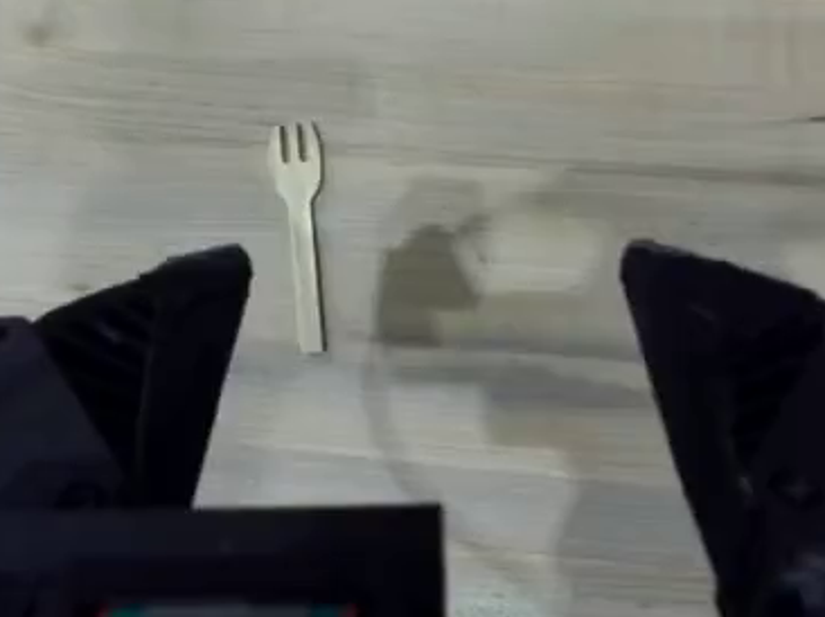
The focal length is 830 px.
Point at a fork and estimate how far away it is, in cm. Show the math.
Pixel: (296, 151)
Edges: (294, 125), (297, 341)
Span in the image = sqrt((297 - 294)**2 + (341 - 125)**2) = 216 px
True span ~ 10.6 cm
Distance from the camera = focal length * true span / span in the image = 830 * 10.6 / 216 = 40.7 cm
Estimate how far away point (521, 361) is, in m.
0.394
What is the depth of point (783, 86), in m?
0.387
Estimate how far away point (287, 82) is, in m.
0.407
